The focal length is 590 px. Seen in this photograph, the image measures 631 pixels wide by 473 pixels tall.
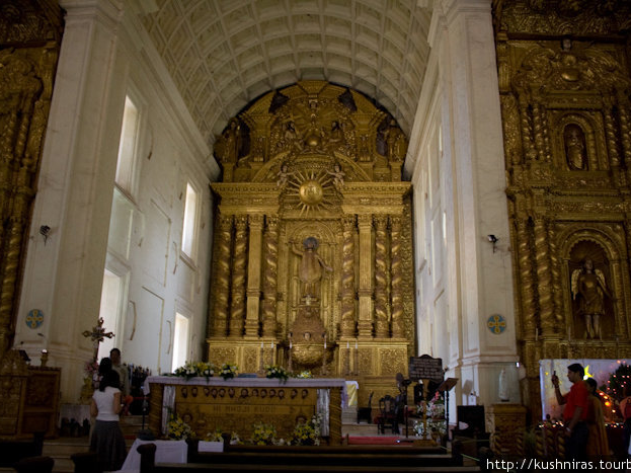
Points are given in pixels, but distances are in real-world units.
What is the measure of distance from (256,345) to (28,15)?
12.3 metres

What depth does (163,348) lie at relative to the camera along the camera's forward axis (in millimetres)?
17796

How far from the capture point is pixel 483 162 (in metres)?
12.3

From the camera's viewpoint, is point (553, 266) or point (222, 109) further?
point (222, 109)

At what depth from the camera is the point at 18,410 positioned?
31.1 feet

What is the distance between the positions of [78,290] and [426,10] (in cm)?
1116

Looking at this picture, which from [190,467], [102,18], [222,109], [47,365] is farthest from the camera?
[222,109]

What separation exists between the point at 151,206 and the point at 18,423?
8330 millimetres

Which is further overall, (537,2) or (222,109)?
(222,109)

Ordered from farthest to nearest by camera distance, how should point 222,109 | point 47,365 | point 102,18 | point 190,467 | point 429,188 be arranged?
1. point 222,109
2. point 429,188
3. point 102,18
4. point 47,365
5. point 190,467

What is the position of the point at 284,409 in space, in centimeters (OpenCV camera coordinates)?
(-57, 313, 1067)

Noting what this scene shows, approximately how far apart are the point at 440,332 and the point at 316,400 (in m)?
6.68

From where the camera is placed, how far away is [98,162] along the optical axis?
12703mm

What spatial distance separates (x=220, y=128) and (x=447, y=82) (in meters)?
11.9

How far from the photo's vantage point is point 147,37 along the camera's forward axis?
611 inches

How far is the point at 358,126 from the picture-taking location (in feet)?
76.5

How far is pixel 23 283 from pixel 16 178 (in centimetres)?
229

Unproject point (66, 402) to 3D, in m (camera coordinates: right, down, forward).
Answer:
(-4.68, 3.12, 11.15)

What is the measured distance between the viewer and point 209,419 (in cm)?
1064

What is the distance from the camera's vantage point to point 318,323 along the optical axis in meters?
21.3

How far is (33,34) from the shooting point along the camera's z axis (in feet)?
45.4

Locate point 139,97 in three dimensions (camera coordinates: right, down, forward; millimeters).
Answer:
(-4702, -3703, 15798)
